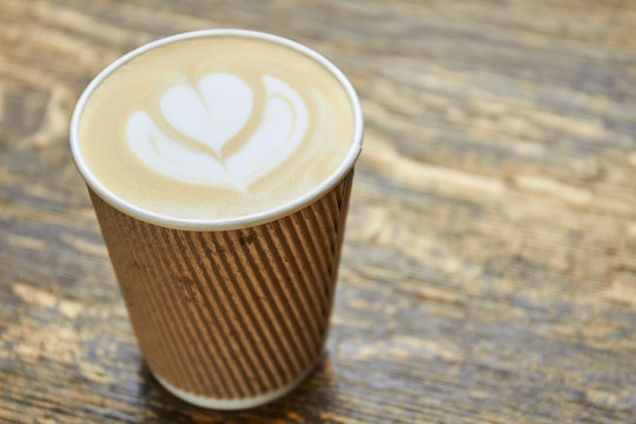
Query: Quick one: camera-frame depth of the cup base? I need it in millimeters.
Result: The camera is 406 millimetres from the cup base.
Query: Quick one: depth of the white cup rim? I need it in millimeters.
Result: The camera is 332 millimetres from the white cup rim.
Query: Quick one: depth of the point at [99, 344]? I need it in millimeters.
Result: The camera is 427 millimetres from the point at [99, 344].
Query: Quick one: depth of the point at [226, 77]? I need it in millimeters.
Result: The camera is 375 millimetres from the point at [226, 77].
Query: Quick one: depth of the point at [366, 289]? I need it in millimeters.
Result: The camera is 449 millimetres from the point at [366, 289].
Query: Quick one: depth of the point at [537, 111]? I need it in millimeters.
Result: The camera is 523 millimetres from the point at [537, 111].
